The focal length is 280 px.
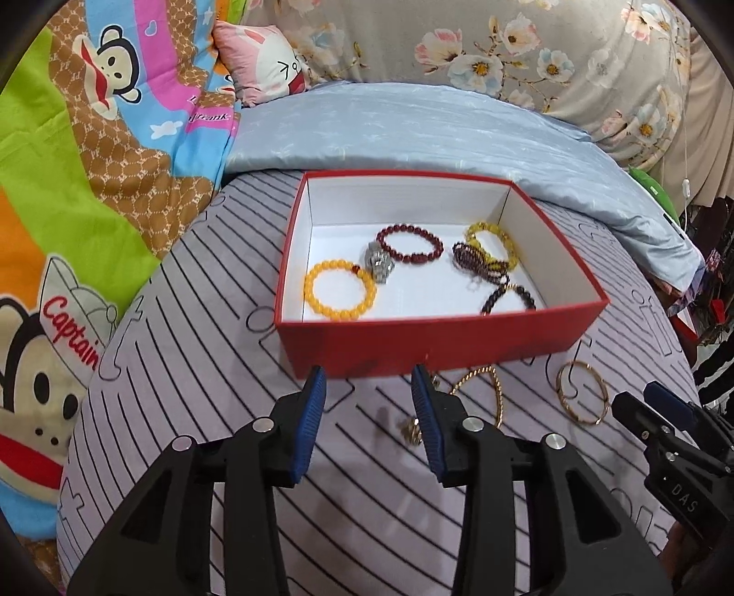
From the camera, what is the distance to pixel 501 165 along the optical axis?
37.5 cm

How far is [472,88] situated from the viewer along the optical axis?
84.6cm

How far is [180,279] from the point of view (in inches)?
9.35

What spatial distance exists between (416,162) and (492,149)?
19.9cm

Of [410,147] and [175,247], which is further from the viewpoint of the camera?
[410,147]

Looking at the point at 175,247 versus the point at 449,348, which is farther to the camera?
the point at 175,247

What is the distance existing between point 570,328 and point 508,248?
13.9 cm

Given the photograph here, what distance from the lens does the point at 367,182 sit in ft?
0.873

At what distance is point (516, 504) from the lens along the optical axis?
125 millimetres

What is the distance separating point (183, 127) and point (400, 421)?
21.51 inches

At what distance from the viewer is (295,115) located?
0.534 m

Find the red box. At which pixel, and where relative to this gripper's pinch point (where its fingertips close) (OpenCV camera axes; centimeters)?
(440,339), offset (4.1, -1.1, 2.3)

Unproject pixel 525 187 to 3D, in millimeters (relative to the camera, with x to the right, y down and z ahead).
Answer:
(246, -172, 366)

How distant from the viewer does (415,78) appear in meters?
0.853

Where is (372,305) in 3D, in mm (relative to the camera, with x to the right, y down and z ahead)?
(4, 6, 226)

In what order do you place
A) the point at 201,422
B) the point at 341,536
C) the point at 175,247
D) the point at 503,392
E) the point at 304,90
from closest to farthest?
the point at 341,536 → the point at 201,422 → the point at 503,392 → the point at 175,247 → the point at 304,90

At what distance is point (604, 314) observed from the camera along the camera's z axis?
0.227 m

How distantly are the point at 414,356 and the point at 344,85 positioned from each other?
1066mm
